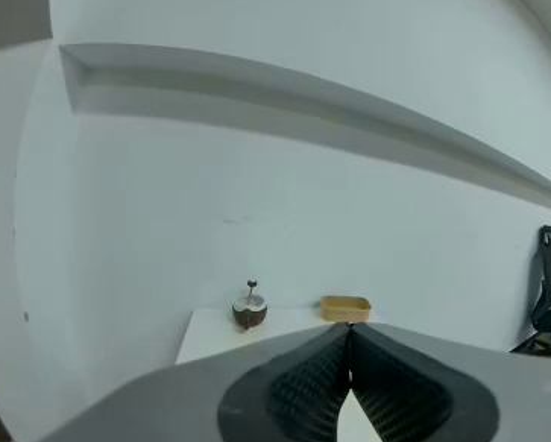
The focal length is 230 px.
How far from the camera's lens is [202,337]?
0.59 metres

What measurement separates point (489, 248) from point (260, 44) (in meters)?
1.49

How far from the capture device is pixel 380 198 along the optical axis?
0.81 m

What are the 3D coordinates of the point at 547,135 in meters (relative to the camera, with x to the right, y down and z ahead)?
(1.796, -0.598, 0.791)

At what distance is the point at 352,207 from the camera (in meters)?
0.80

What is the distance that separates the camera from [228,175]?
0.74 meters

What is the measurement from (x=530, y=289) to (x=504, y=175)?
1.11 metres

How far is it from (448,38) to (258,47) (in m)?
0.84

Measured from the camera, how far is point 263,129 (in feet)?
2.42

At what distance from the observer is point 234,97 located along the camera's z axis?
28.22 inches

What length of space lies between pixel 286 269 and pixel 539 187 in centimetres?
195.2

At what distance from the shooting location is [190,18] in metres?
0.54

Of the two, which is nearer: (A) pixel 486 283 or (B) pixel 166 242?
(B) pixel 166 242

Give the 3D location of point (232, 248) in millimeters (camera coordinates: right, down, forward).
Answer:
(-139, 88, 767)

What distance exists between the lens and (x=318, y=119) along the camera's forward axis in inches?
29.73

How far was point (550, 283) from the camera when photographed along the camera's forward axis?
97.3 cm

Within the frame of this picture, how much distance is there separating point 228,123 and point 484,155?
120.2 centimetres

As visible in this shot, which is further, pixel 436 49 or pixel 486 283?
pixel 486 283

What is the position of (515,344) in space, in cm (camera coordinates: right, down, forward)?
(194.9, 114.1, 113.6)

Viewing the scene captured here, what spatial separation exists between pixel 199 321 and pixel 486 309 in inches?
61.91

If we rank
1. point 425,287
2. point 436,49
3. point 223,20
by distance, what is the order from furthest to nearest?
point 425,287
point 436,49
point 223,20

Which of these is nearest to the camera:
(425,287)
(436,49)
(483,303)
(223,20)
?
(223,20)
